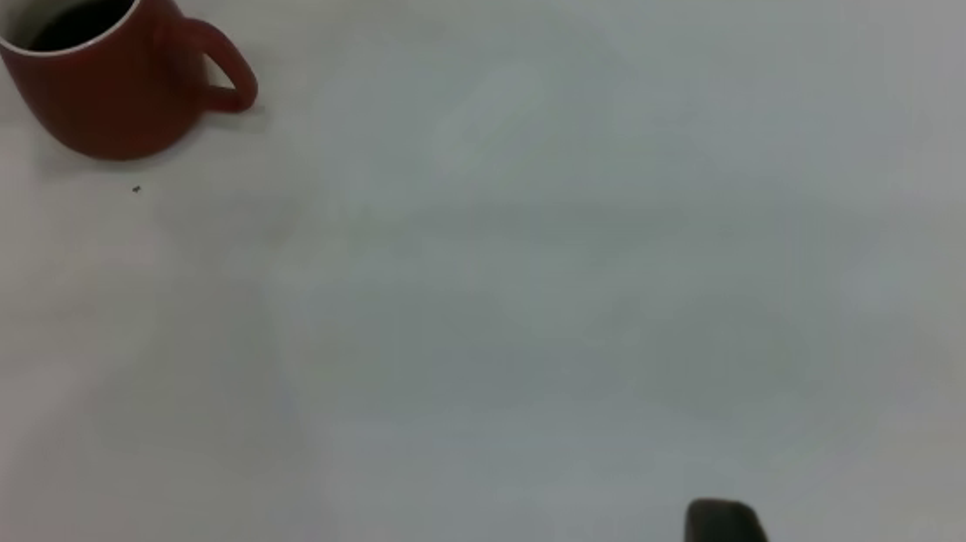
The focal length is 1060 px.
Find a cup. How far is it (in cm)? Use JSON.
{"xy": [93, 56], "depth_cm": 51.1}
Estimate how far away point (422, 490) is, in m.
0.483
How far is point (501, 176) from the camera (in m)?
0.564
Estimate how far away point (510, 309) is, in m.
0.526
